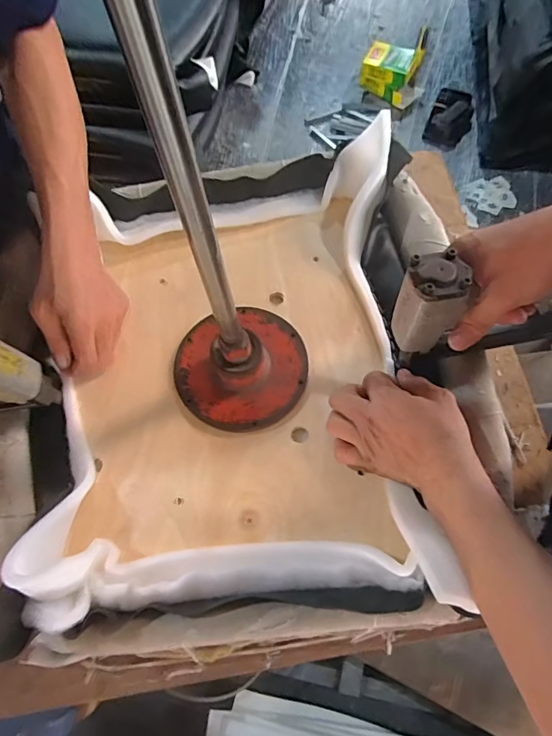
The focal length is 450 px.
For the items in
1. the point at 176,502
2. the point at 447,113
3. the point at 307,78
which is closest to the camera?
the point at 176,502

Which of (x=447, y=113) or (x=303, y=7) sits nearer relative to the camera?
(x=447, y=113)

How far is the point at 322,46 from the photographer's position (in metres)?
1.226

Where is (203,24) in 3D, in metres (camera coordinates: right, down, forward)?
(-0.132, -0.622, 0.880)

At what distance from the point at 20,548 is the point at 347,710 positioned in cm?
119.3

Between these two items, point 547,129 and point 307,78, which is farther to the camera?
point 307,78

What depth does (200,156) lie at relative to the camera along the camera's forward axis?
1.048 metres

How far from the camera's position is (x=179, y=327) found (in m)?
0.544

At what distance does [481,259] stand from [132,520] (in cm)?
40.6

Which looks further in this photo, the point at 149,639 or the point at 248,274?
the point at 248,274

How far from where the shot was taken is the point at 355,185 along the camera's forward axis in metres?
0.591

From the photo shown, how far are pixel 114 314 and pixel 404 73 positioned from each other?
998 millimetres

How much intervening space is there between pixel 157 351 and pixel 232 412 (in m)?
0.124

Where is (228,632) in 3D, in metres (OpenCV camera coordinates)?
(-0.043, 0.238, 0.391)

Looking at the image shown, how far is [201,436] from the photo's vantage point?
1.594 feet

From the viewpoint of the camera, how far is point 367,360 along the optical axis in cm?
50.8

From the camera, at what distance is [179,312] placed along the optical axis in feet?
1.817

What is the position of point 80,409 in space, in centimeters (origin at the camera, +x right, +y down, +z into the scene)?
(-21.0, 4.6, 49.2)

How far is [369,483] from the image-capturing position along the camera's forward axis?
460 mm

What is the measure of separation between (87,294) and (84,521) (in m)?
0.229

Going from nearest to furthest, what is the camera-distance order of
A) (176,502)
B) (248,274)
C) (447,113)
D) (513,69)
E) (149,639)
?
(149,639)
(176,502)
(248,274)
(513,69)
(447,113)

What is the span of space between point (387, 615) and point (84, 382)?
38.8 centimetres

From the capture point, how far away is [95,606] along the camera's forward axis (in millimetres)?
395
